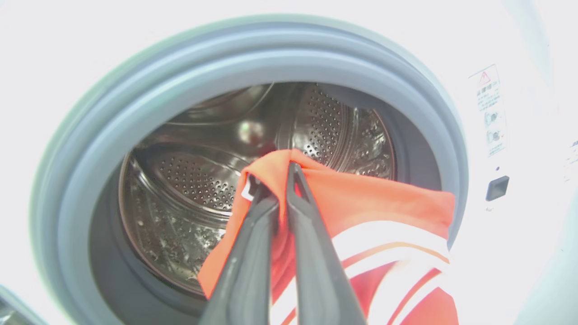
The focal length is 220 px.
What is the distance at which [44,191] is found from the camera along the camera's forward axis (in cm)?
11.2

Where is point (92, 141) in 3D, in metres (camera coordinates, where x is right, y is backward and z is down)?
(-0.101, -0.112, -0.008)

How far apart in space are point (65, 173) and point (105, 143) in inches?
1.13

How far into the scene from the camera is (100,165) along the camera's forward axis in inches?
4.64

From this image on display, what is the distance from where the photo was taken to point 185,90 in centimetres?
11.3

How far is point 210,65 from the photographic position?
110mm

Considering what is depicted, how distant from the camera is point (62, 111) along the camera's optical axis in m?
0.104

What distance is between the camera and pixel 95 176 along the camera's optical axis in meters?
0.120

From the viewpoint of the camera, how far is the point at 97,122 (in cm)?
10.8

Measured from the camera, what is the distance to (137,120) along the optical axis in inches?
4.48

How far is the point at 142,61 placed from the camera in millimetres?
103

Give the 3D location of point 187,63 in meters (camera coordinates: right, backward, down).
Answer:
(-0.049, -0.107, -0.045)

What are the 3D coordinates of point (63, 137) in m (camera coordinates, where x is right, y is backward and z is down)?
(-0.113, -0.108, -0.010)
